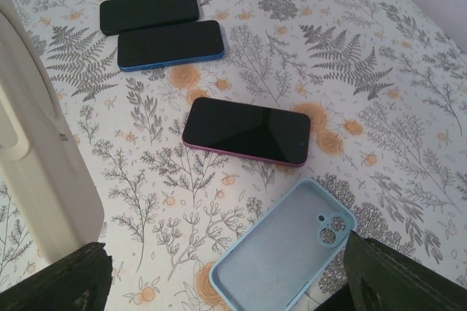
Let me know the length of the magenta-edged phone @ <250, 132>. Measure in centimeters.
approximately 14.6 cm
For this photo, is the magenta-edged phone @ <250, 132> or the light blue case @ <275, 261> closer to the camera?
the light blue case
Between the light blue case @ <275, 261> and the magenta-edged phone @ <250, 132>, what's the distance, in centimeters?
approximately 14.6 cm
